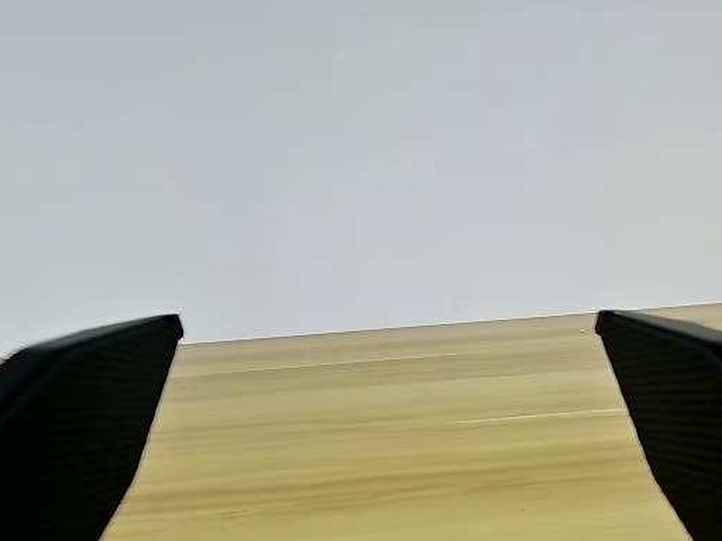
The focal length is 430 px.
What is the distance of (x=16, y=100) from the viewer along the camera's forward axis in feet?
1.885

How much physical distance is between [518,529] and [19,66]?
0.762 metres

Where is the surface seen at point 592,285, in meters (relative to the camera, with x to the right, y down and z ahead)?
(0.348, 0.023, 0.649)

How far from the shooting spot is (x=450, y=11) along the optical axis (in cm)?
59.3

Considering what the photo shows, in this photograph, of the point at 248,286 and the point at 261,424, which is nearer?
the point at 261,424

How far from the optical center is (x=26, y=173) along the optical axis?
58.2cm

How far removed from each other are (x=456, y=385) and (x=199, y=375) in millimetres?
328

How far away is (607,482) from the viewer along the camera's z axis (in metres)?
0.300

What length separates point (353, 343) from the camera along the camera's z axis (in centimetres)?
63.0

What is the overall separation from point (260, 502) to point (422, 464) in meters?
0.128

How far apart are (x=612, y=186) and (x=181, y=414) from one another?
0.646 m

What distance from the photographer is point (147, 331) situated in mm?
76

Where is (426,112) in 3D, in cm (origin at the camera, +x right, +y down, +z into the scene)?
(9.0, -21.7, 61.1)

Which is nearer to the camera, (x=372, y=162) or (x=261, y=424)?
(x=261, y=424)

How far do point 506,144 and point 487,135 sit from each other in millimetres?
31

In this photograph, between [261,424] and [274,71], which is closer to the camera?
[261,424]

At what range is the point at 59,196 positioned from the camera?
588 mm

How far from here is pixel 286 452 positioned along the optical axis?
348mm

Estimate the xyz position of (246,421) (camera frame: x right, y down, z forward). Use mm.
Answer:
(-113, 149, 407)

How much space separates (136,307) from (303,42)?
430 millimetres

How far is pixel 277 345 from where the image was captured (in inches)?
24.76
